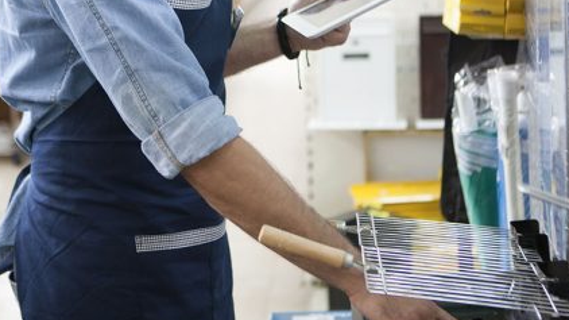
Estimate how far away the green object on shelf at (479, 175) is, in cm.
216.8
